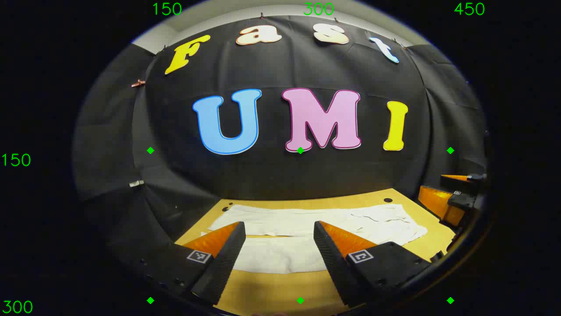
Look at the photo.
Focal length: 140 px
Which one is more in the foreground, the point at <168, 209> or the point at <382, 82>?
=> point at <382, 82>
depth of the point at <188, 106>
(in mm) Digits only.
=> 542
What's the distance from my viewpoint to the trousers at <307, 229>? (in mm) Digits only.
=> 493
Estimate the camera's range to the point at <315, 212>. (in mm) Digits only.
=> 593
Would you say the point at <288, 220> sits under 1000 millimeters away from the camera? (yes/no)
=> yes
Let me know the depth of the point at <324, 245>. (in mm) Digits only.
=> 107
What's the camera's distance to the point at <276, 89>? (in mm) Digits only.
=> 526
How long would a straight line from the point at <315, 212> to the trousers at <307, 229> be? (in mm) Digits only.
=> 121
